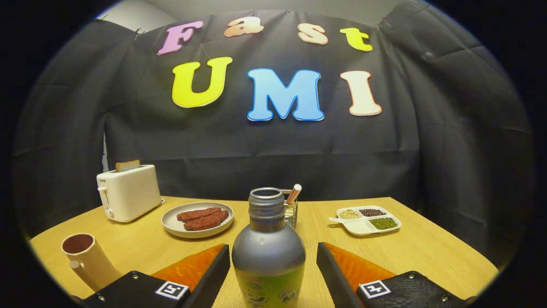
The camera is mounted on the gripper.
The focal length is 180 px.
[request] How far does the point at (347, 136) lie from the point of view of this shot? Roughly is fine. Say it as you would aloud.
[reply] seven hundred thirty millimetres
[request] How far from the camera would you say the bottle near (268, 257) is? Roughly is fine. Say it as you would aloud.
[reply] one hundred one millimetres
[request] Tell me if the point at (140, 236) is nearer to the camera than 200 millimetres. Return a boolean.
[reply] false
